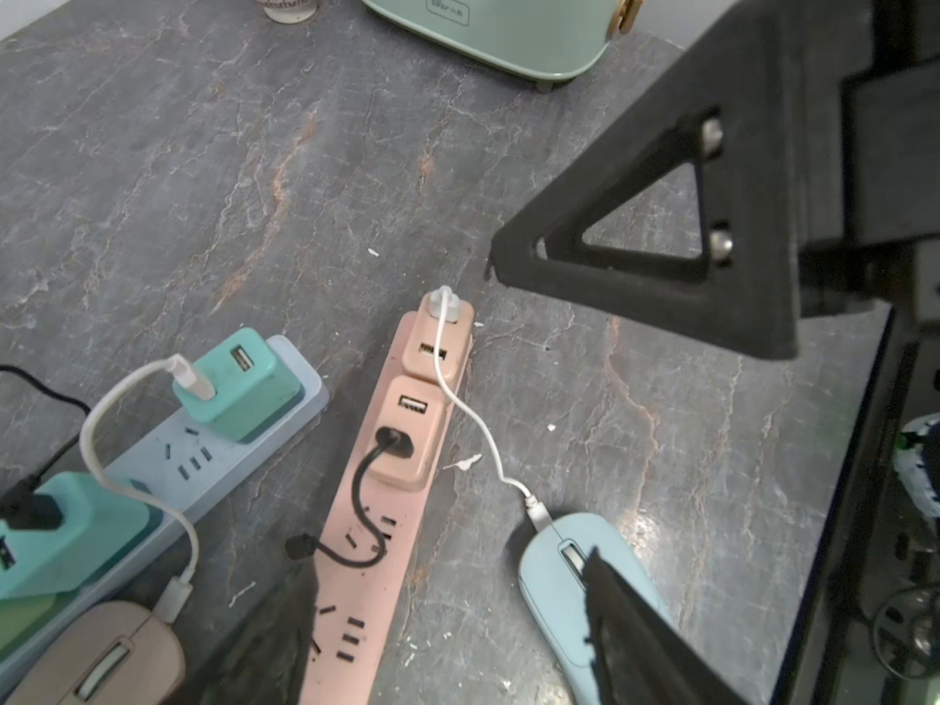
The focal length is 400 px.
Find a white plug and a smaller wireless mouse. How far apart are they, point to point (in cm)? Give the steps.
White plug: at (187, 375), depth ≈ 15.2 cm
Smaller wireless mouse: at (116, 657), depth ≈ 17.4 cm
Offset in the image plane ≈ 12.6 cm
Depth offset = 17.4 - 15.2 = 2.2 cm
Total distance = sqrt(offset in the image plane^2 + depth offset^2) = sqrt(12.6^2 + 2.2^2) = 12.8 cm
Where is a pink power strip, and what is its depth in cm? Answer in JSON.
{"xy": [359, 596], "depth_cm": 18.4}
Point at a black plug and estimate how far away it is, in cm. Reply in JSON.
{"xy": [30, 512], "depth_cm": 13.8}
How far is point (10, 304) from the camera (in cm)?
25.7
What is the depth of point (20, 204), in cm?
28.3
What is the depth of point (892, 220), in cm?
7.0
